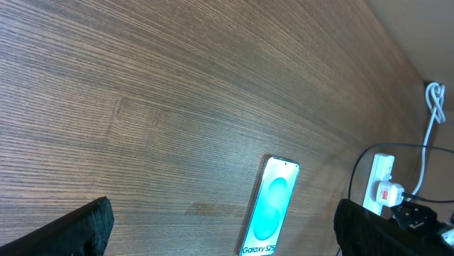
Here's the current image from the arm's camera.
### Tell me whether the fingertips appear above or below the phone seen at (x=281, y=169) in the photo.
Below.

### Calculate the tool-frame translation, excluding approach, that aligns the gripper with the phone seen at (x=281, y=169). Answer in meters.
0.076 m to the right, 0.121 m down.

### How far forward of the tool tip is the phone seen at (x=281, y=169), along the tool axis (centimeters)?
19.5 cm.

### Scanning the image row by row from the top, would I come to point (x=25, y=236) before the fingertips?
No.

